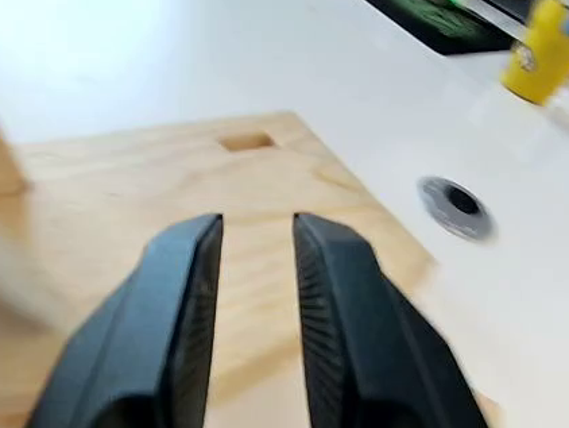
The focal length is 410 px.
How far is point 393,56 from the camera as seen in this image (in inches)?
19.22

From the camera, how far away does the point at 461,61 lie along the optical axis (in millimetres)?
553

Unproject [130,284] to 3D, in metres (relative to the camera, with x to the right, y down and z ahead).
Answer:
(-0.025, 0.012, 0.065)

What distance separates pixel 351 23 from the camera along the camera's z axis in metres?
0.517

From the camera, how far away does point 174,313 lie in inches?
2.40

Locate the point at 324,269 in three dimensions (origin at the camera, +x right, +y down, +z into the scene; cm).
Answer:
(0.7, 1.0, 7.2)

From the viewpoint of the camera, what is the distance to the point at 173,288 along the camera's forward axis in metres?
0.064

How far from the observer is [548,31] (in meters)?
0.485

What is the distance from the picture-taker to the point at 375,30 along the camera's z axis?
1.743 feet

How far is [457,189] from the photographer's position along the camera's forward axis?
1.079 feet

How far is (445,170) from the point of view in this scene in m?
0.344

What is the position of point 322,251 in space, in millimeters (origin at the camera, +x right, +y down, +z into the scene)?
(7, 7, 76)
